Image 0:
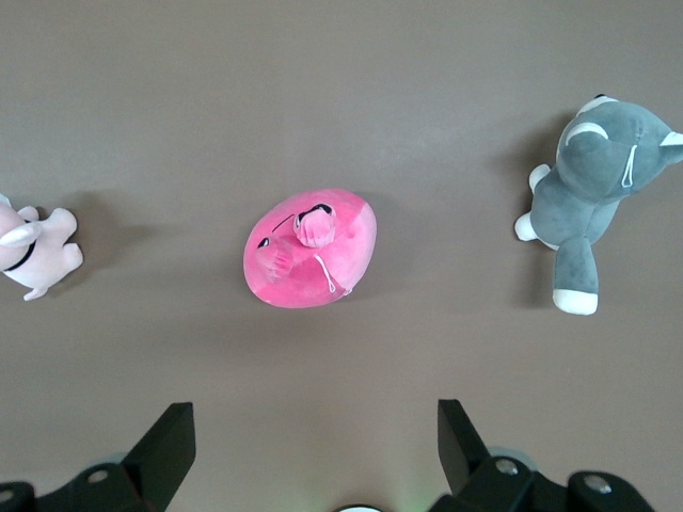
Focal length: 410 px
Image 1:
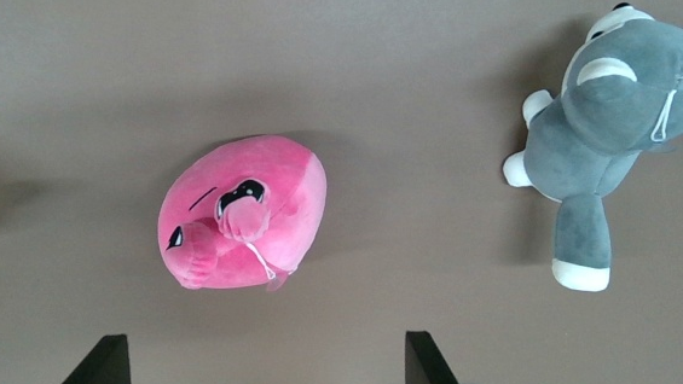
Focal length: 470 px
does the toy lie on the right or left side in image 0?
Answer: left
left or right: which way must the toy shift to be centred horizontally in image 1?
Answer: left
